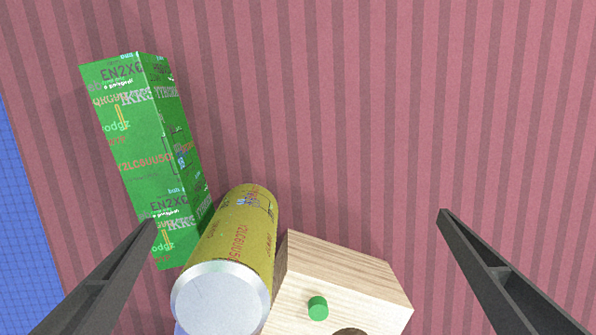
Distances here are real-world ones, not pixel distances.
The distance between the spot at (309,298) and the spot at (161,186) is 14.1 cm.
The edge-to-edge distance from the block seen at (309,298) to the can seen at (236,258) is 1.4 cm.
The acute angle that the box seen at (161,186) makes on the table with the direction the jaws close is 79°.
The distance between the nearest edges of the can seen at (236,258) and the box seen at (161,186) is 0.6 cm.
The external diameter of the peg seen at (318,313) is 1.5 cm.
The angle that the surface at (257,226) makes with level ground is 90°.
